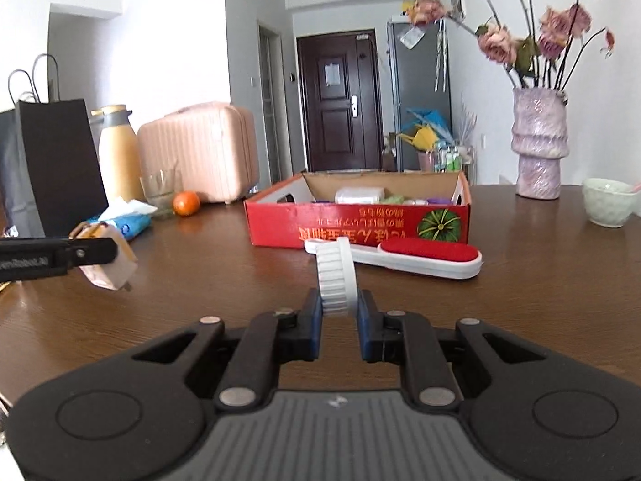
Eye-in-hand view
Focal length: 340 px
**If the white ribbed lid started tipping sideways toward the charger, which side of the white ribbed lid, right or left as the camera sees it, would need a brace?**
left

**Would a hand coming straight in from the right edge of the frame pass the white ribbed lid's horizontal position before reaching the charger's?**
yes

